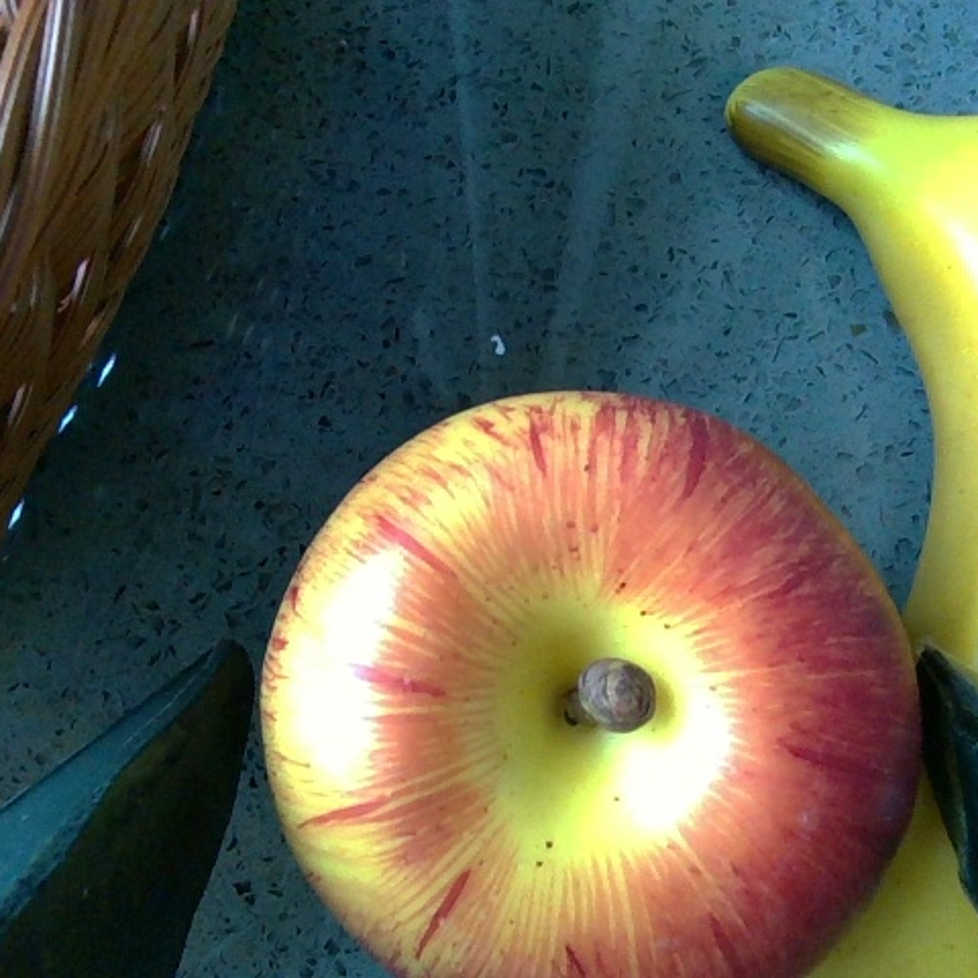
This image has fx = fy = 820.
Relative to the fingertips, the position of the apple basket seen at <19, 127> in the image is higher.
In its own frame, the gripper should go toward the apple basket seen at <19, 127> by 5 centimetres left and 6 centimetres up.
